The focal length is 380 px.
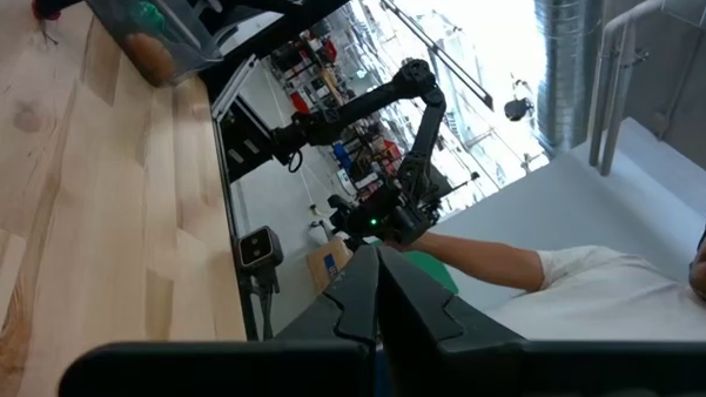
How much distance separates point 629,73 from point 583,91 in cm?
69.8

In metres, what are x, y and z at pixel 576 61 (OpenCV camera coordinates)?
(1.751, -1.074, 2.988)

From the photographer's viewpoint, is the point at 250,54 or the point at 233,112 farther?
the point at 233,112

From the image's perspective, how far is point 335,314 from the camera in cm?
6.6

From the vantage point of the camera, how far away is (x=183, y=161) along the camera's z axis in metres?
0.493

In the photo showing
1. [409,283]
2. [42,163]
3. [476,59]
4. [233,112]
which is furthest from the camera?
[476,59]

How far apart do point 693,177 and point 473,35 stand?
226.8 cm

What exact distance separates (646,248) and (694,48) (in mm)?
1376

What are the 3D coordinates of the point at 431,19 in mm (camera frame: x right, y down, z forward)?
(870, -1986, 4216)

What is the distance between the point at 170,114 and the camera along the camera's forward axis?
0.530 m

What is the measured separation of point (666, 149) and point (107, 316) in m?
3.935

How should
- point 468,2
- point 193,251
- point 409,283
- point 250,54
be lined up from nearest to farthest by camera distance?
point 409,283, point 193,251, point 250,54, point 468,2

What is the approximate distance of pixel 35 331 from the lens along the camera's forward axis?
0.221 meters

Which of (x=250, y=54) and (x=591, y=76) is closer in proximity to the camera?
(x=250, y=54)

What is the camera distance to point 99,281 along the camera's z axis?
0.280m

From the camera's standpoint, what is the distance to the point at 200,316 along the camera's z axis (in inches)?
14.30

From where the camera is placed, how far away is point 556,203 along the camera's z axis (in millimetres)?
3270

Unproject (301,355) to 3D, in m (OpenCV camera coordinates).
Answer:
(-0.005, 0.014, 0.034)

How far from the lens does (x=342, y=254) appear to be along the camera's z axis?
3.319 meters

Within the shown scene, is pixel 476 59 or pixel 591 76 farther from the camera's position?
pixel 476 59

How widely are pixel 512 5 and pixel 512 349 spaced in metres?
3.804

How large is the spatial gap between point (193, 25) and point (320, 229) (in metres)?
3.512

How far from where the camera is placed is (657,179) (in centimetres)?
300.6
